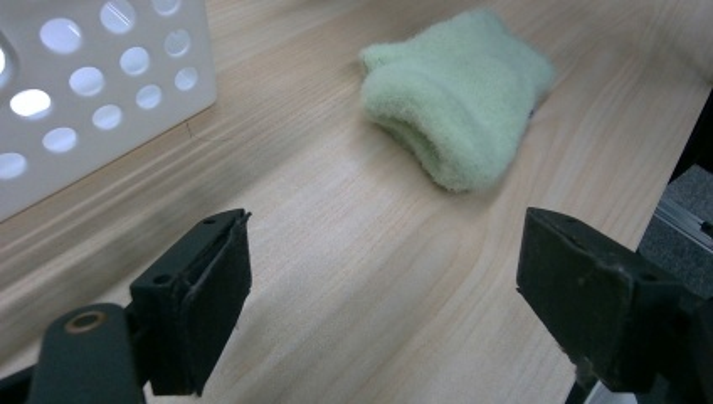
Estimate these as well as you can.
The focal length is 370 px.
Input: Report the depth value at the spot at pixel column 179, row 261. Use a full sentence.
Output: Judging by eye, the spot at pixel column 179, row 261 is 2.7 inches from the camera.
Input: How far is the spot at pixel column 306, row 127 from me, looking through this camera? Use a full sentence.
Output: Measured from the camera, the spot at pixel column 306, row 127 is 6.3 inches away.
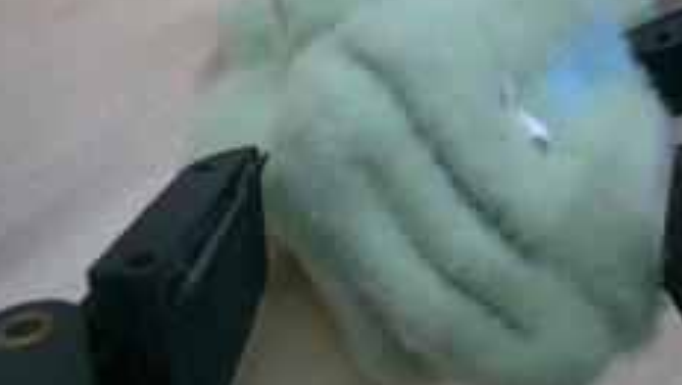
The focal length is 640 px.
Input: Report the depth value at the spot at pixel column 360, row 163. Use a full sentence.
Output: Judging by eye, the spot at pixel column 360, row 163 is 3.4 inches from the camera.
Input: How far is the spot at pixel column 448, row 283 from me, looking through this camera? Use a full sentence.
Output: Measured from the camera, the spot at pixel column 448, row 283 is 4.0 inches away.
